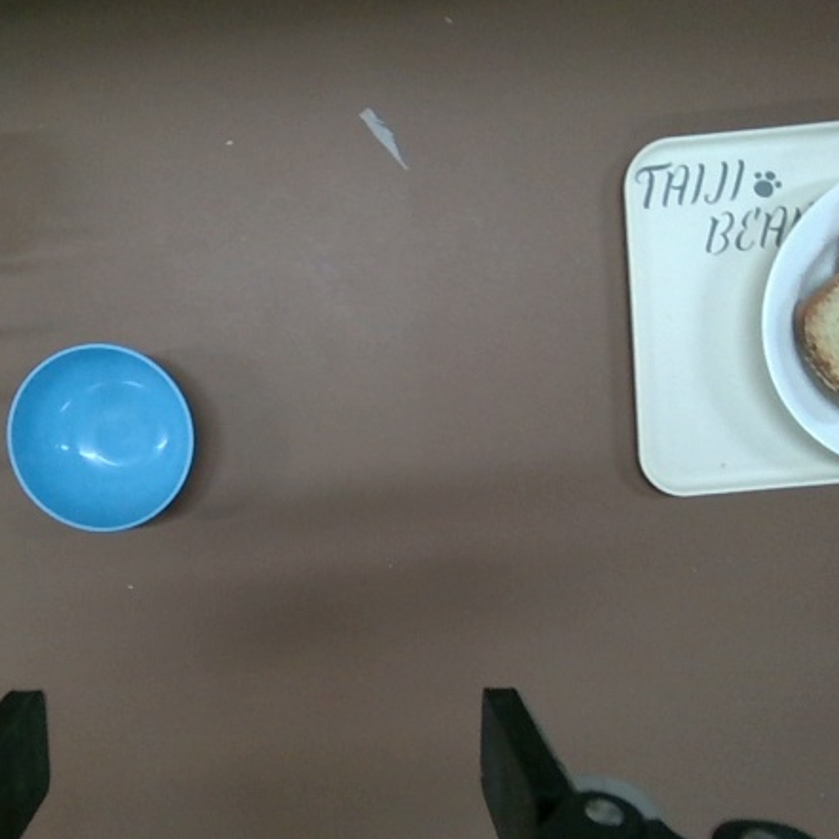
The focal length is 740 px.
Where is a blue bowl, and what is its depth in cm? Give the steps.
Location: (99, 418)
Opposite edges: (100, 344), (100, 530)
Size in the image = 530 - 344 = 186 px
Actual size ≈ 13.7 cm
Depth = focal length × actual size / size in the image = 740 × 13.7 / 186 = 54.5 cm
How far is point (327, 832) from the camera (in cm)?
59.3
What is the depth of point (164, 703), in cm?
59.0
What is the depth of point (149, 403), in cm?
55.7
